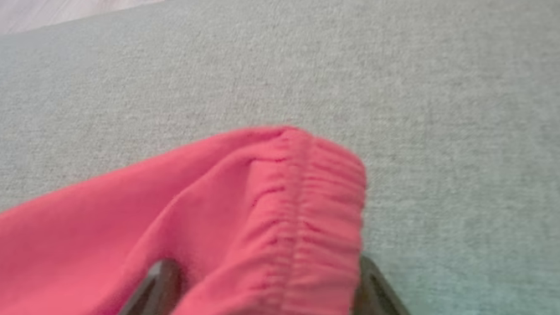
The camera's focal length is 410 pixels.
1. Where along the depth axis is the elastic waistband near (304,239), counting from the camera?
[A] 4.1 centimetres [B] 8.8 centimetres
B
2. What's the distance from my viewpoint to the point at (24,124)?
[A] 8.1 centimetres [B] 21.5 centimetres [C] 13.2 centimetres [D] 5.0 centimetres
B
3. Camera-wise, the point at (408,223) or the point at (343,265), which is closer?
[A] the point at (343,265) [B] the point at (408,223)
A
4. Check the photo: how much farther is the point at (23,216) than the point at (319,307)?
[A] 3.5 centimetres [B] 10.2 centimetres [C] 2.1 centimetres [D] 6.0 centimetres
A
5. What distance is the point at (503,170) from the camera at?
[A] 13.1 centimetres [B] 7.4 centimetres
A
